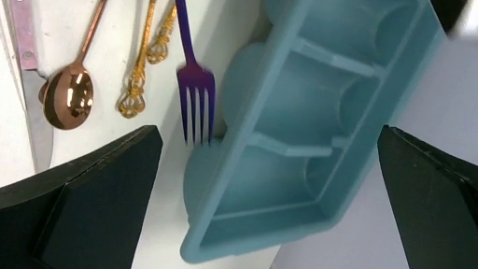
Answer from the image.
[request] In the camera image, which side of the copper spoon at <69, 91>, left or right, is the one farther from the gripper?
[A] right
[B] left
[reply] [B]
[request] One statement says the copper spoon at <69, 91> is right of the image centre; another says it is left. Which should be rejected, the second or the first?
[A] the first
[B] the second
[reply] [A]
